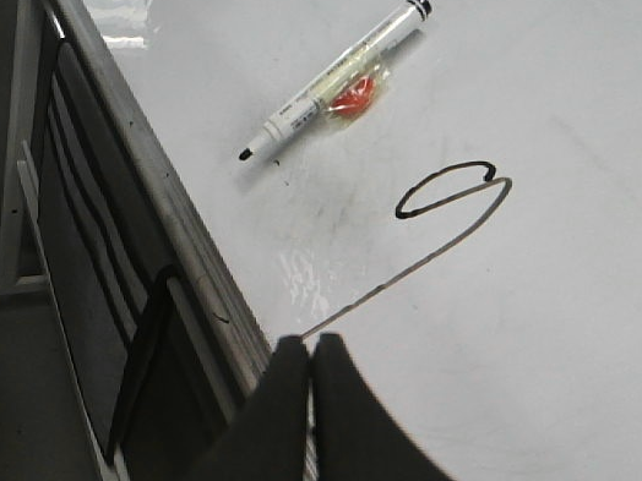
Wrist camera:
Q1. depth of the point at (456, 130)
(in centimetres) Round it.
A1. ~31 centimetres

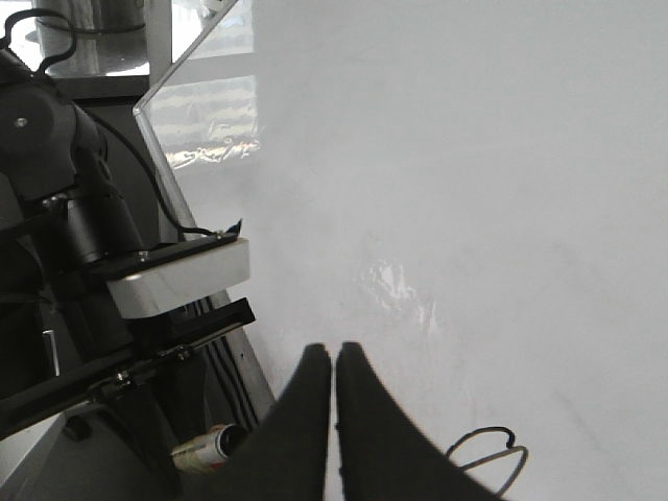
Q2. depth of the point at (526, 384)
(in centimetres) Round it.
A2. ~32 centimetres

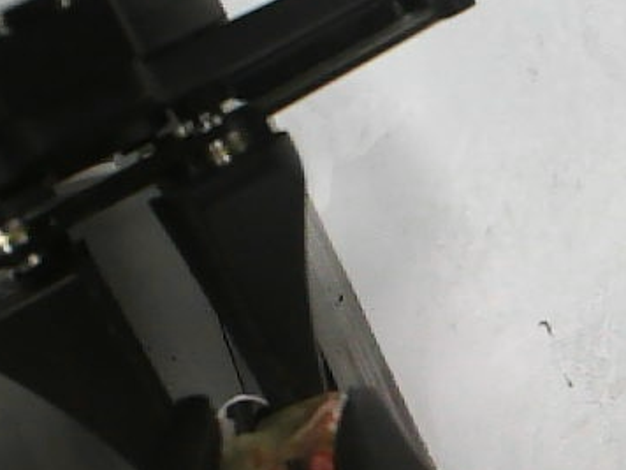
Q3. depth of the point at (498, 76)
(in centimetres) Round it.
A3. ~30 centimetres

